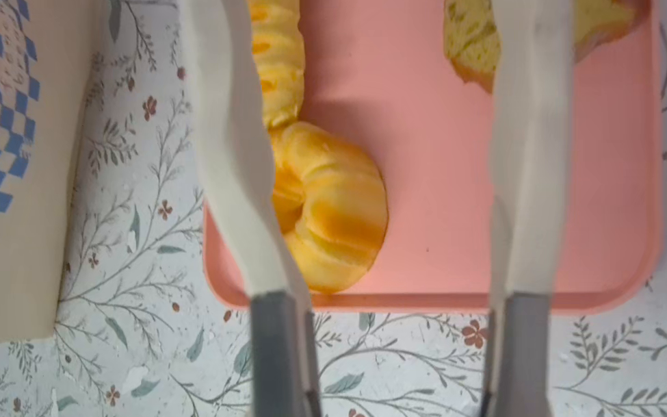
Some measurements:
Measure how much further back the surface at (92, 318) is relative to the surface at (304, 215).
15.6 cm
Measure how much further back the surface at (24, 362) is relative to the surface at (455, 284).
20.1 cm
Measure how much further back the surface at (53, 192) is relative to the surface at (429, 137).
13.9 cm
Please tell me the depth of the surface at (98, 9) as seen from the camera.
44.8 cm
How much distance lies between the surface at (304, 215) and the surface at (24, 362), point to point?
34.6 cm
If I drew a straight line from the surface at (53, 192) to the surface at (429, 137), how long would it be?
30.2 cm
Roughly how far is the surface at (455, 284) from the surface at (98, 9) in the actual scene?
38.6 cm
